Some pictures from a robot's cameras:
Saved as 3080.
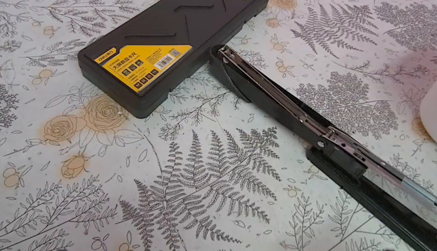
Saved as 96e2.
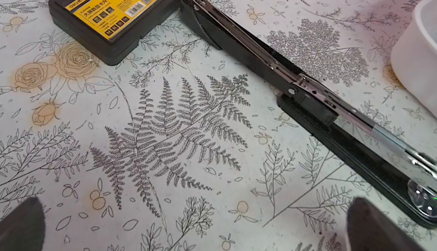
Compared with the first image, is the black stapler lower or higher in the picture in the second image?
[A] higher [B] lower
[A]
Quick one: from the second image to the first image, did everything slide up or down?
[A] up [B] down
[B]
